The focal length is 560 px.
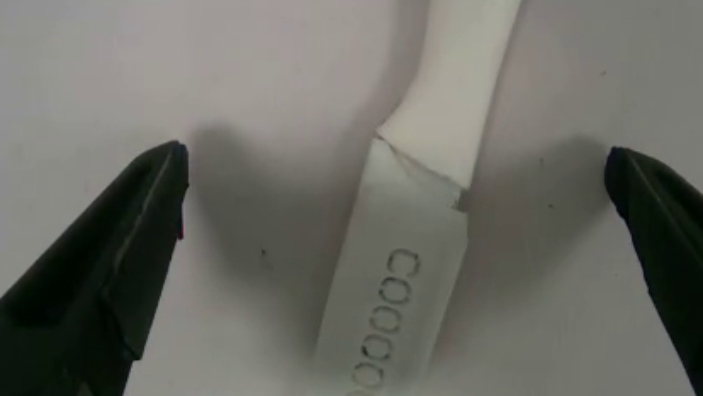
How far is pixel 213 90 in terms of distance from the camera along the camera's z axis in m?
0.143

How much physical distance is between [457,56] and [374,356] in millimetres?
78

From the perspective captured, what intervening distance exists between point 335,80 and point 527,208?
2.31 inches

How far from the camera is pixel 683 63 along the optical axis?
138 millimetres

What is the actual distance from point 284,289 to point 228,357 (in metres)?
0.023

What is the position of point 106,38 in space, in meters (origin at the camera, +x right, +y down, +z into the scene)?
(-0.063, -0.041, 0.143)

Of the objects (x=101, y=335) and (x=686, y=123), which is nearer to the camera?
(x=101, y=335)

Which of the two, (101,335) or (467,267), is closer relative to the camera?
(101,335)

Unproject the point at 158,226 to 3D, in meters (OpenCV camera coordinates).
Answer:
(-0.036, 0.005, 0.106)

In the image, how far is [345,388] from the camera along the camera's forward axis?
0.147 m

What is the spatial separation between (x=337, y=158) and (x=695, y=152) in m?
0.091

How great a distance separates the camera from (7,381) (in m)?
0.067

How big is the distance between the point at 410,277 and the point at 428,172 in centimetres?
2.7

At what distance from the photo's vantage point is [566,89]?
0.456ft

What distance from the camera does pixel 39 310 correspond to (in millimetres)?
80

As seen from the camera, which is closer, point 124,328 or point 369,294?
point 124,328

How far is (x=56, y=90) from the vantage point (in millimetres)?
144

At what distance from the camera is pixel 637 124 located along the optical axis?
0.139 meters

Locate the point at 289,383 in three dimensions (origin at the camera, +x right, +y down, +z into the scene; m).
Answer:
(-0.016, 0.048, 0.148)

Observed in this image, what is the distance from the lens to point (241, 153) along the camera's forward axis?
5.65 inches

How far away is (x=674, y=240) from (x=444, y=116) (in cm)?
5.7
